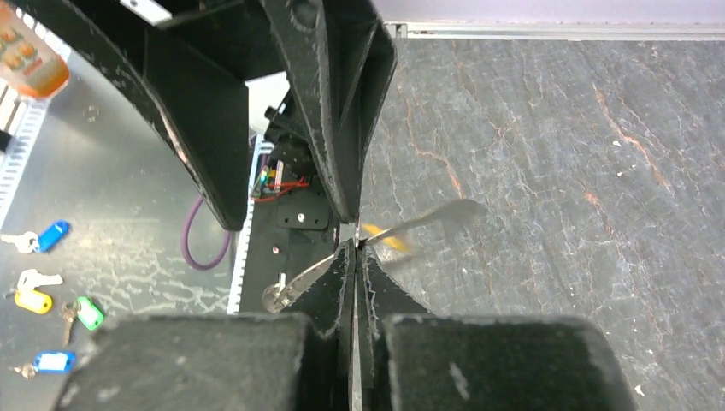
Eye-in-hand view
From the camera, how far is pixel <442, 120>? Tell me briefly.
The camera is separated from pixel <442, 120> by 53.6 cm.
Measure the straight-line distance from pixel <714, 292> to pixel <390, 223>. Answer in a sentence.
A straight line from pixel <714, 292> to pixel <390, 223> would be 39.8 cm long.
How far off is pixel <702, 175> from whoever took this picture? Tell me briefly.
The picture puts pixel <702, 175> at a depth of 49.2 cm.
